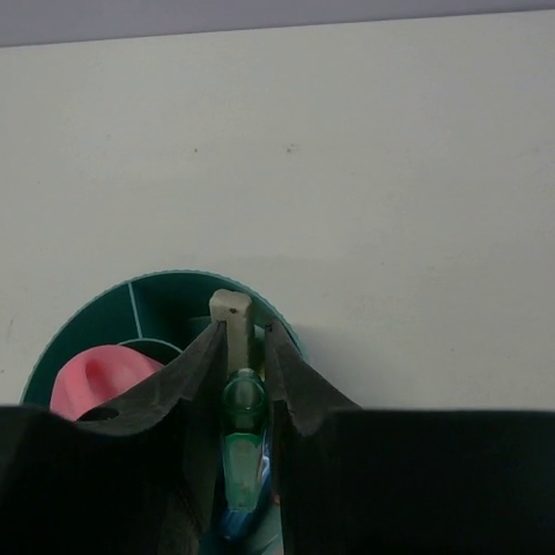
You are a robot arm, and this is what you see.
- Exercise: find the lateral displacement from the fingertips to the beige eraser at (230,312). (Unit: centimeters)
- 1.0 centimeters left
- Exercise: find the lateral displacement from the fingertips to the teal organiser at (154,295).
A: 5.4 centimeters left B: 5.4 centimeters right
- A
- How far ahead of the fingertips, in the direction they point, is the teal organiser at (154,295)?
A: 3.5 centimeters B: 6.9 centimeters C: 13.8 centimeters D: 27.3 centimeters
- B
- Distance from the jaw tips to the beige eraser at (230,312) along the approach axis?
A: 9.4 centimeters B: 4.9 centimeters C: 18.0 centimeters
- B
